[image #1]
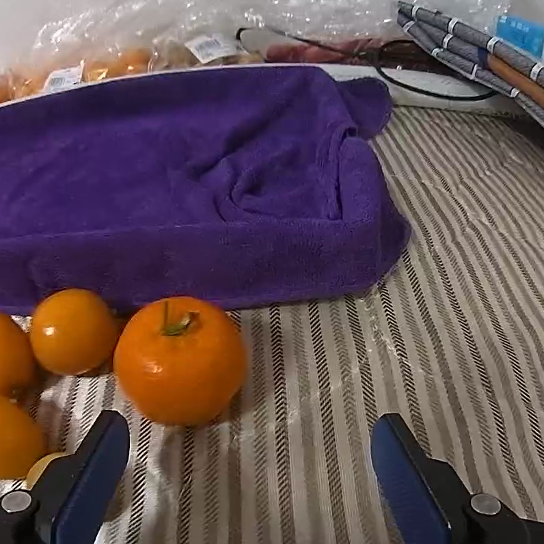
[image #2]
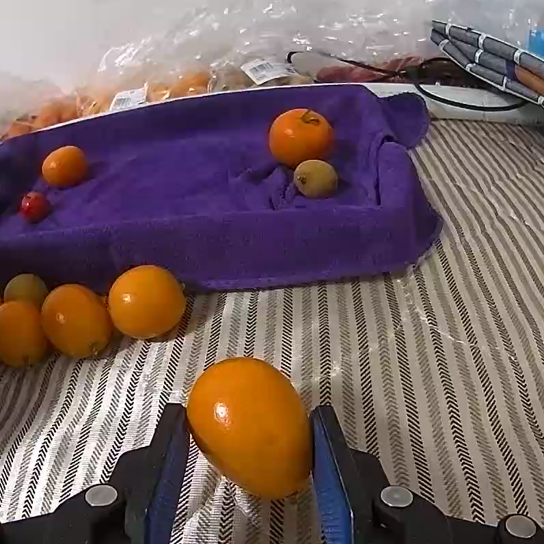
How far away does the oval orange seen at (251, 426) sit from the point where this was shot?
Its depth is about 10.4cm.
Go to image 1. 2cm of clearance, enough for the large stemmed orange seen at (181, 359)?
no
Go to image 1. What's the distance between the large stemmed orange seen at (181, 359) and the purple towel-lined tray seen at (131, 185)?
roughly 15.1cm
